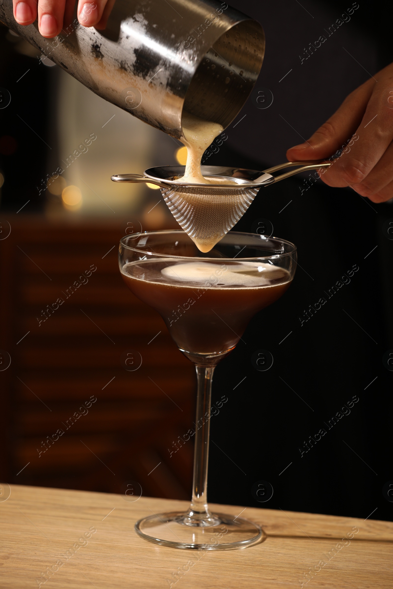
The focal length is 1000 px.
Prompt: Let me know the length of the glass foot. Answer in centimetres.
Response: 7.5 centimetres

Prompt: In person, which is bigger, the coupe cocktail glass or the glass stem?
Response: The coupe cocktail glass

Prompt: Give the 3D distance separating the glass foot @ (200,533) and the coupe cocktail glass @ (204,339). Answer in centimetres.
Response: 11.3 centimetres

